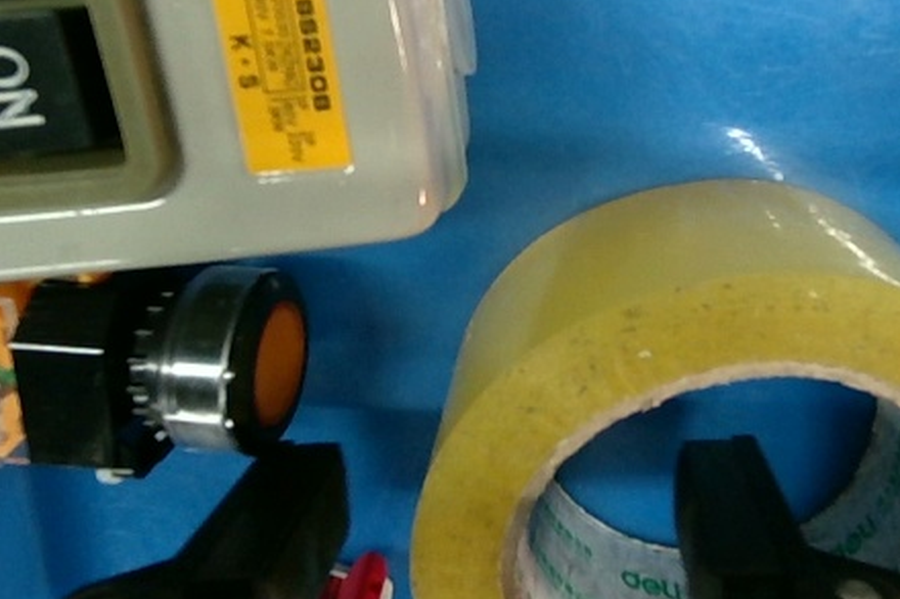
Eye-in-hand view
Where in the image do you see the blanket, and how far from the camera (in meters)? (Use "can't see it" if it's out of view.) can't see it
